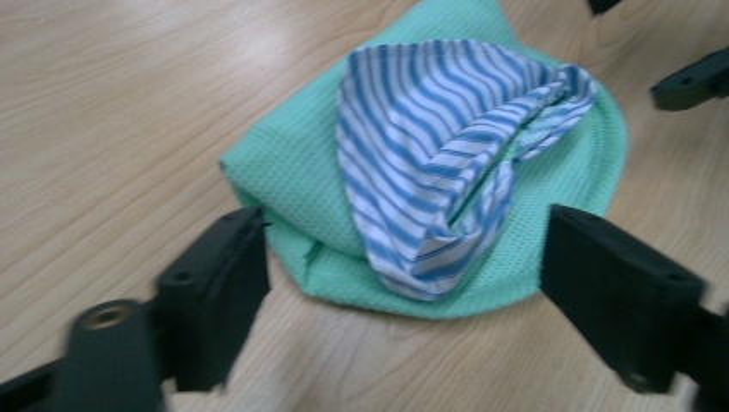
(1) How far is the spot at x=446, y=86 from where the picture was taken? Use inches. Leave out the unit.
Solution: 6.4
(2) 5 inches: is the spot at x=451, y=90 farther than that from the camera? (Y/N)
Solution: Y
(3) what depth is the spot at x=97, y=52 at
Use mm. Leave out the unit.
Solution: 212
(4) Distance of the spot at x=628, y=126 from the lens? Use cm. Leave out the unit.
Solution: 19.5
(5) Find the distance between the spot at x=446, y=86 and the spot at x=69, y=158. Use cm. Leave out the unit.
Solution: 17.6
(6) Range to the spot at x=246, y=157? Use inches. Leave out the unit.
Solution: 5.2
